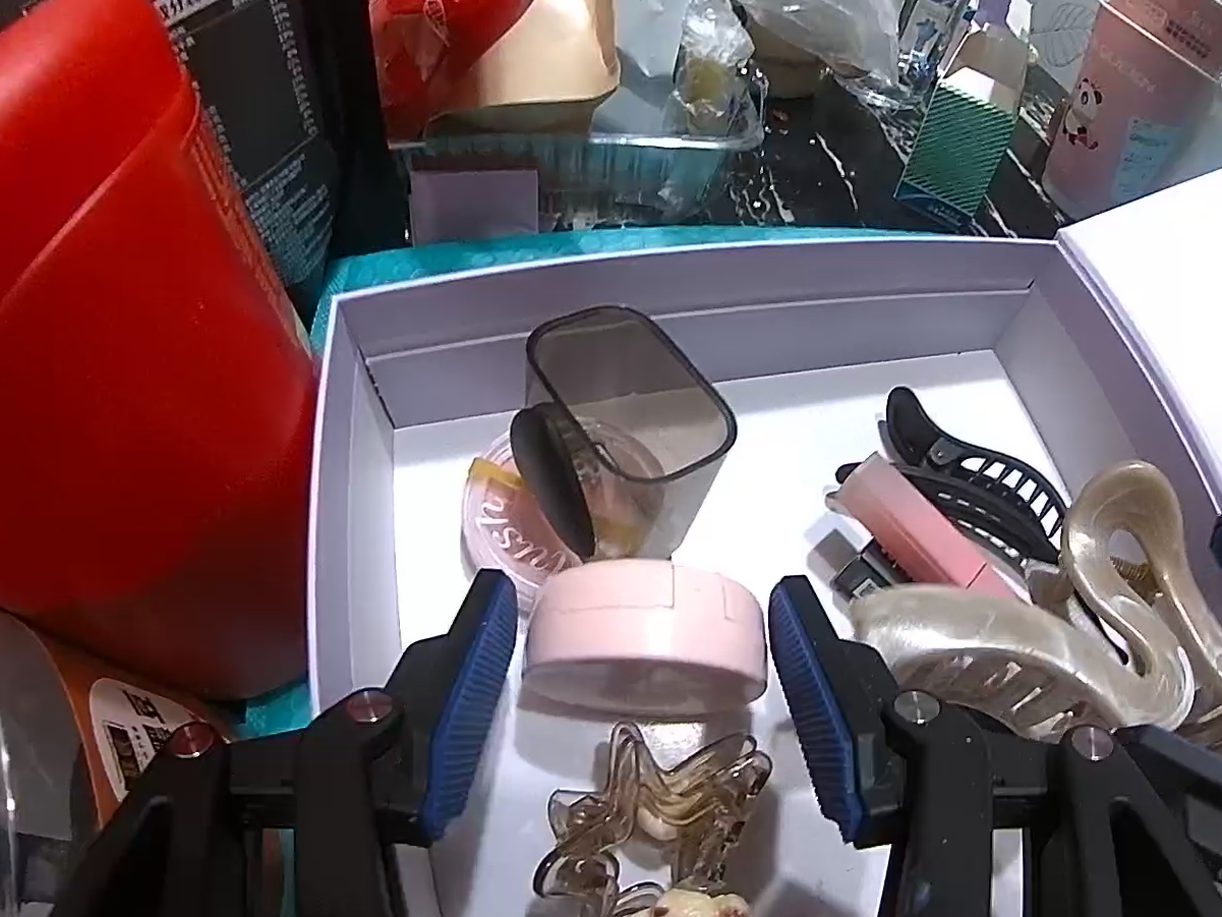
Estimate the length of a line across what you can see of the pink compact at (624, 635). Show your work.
Physical span ~ 4.4 cm
Opposite edges: (529, 631), (765, 643)
Apparent span = sqrt((765 - 529)**2 + (643 - 631)**2) = 236 px
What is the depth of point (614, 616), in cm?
10.6
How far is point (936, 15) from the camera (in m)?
0.35
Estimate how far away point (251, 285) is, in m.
0.10
